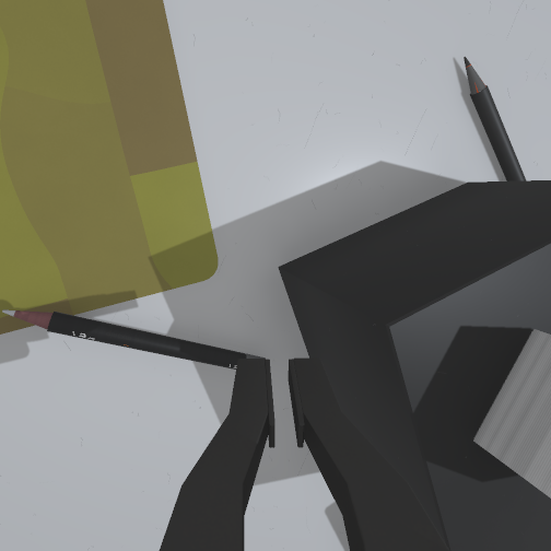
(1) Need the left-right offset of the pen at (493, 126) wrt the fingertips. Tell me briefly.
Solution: It's 142 millimetres right.
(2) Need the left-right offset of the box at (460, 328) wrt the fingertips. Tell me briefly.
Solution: It's 64 millimetres right.
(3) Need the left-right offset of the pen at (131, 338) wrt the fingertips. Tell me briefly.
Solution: It's 70 millimetres left.
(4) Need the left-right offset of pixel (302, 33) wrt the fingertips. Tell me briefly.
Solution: It's 17 millimetres right.
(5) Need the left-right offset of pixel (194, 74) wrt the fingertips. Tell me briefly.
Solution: It's 38 millimetres left.
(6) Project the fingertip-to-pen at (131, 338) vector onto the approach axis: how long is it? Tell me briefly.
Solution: Roughly 49 millimetres.
